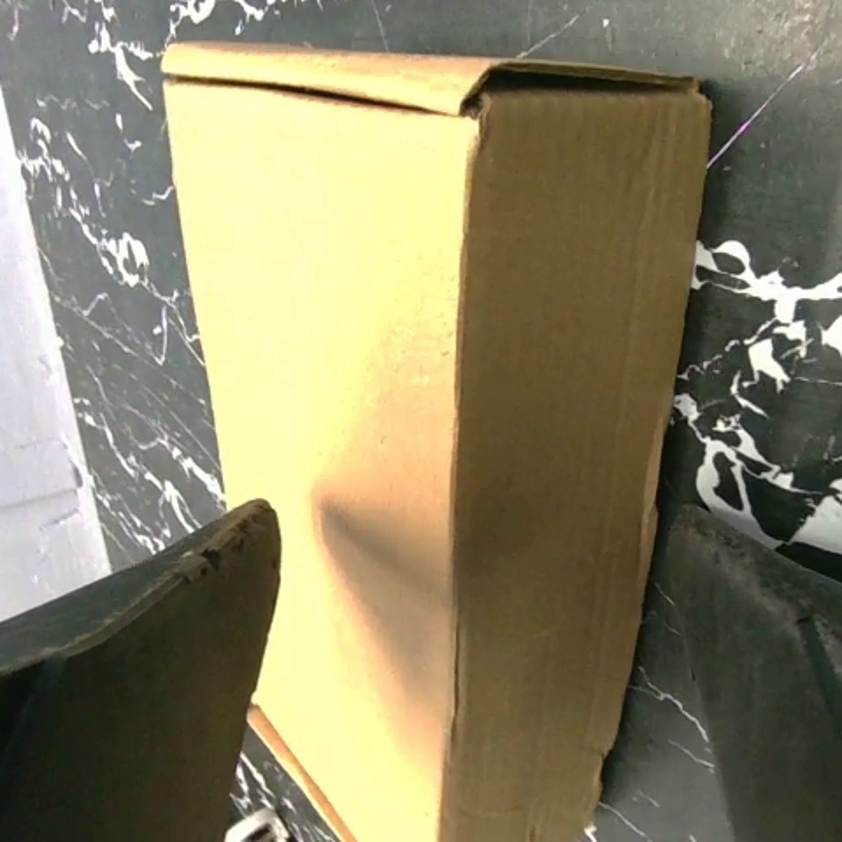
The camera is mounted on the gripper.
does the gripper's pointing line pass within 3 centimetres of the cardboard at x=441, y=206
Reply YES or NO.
NO
